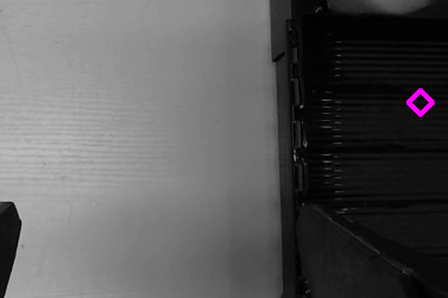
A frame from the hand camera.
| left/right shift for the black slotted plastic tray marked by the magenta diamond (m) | right 0.198 |
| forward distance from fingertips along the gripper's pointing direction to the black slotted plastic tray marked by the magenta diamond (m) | 0.174 |
